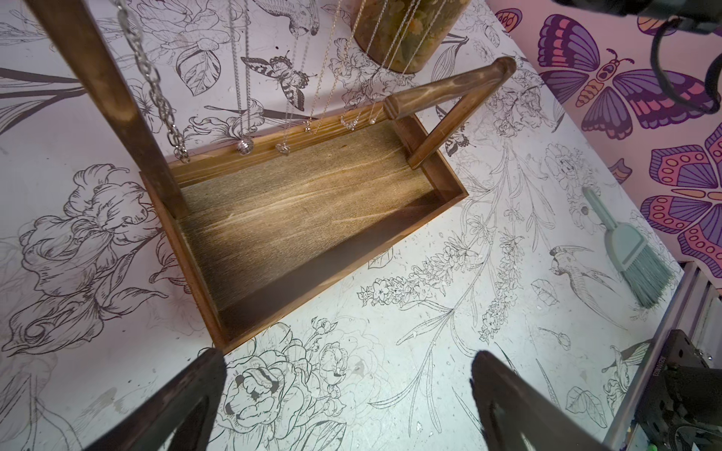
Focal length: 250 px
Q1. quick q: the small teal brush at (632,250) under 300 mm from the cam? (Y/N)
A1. N

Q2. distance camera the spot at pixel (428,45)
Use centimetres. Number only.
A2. 37.9

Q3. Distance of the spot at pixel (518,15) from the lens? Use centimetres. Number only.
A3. 61.1

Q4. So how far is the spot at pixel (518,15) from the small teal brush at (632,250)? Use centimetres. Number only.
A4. 54.8

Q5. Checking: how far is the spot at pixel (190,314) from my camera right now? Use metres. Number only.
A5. 0.210

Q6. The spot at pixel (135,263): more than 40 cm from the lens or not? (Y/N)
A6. N

